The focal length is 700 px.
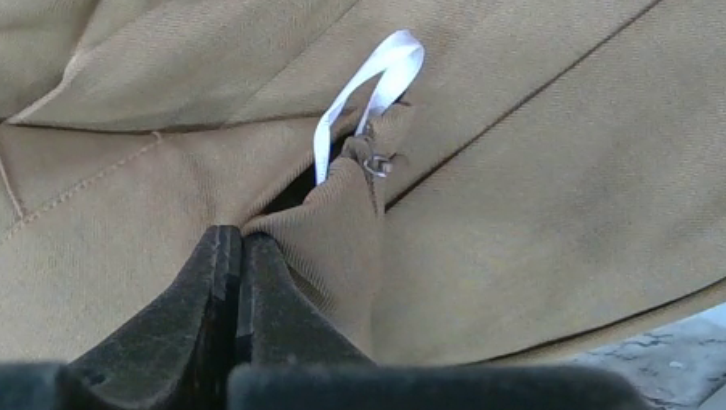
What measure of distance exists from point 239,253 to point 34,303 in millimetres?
108

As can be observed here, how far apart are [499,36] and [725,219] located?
0.070 metres

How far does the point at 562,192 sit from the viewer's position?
0.186 meters

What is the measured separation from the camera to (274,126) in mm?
186

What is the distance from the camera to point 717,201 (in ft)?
0.592

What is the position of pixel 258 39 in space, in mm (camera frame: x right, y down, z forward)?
(-27, -42, 175)

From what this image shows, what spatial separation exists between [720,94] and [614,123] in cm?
2.4

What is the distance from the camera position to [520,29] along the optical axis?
174 millimetres

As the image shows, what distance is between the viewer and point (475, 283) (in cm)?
19.7

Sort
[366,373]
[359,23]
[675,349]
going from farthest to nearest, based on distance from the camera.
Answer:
[675,349], [359,23], [366,373]

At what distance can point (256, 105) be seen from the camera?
185 mm

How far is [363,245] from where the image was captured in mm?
184

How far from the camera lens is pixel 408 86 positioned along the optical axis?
0.174 m

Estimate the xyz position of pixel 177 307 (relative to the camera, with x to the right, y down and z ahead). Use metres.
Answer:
(-0.026, 0.015, 0.097)

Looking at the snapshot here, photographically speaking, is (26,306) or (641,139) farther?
(26,306)

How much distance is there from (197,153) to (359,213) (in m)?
0.048

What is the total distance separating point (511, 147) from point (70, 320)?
0.441 feet

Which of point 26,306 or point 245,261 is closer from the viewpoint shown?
point 245,261

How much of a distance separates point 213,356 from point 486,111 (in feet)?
0.386

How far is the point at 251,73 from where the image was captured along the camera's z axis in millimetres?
180

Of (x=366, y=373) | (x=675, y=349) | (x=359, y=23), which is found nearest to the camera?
(x=366, y=373)

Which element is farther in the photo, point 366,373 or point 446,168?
point 446,168

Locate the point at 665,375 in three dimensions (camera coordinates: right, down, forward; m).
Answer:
(0.090, 0.051, 0.228)
